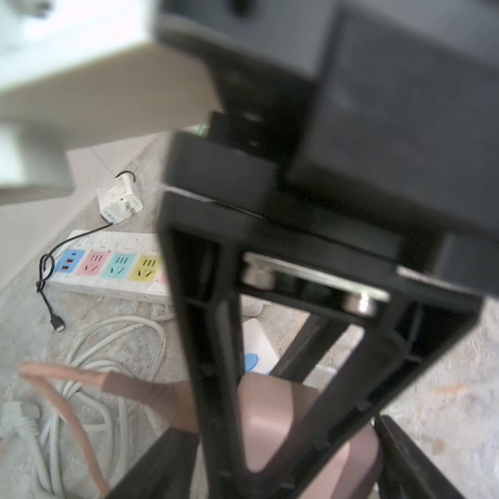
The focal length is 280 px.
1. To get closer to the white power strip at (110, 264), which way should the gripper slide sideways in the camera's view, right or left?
left
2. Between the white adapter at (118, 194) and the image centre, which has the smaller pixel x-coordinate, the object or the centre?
the object
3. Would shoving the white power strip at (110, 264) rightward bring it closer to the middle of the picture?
yes
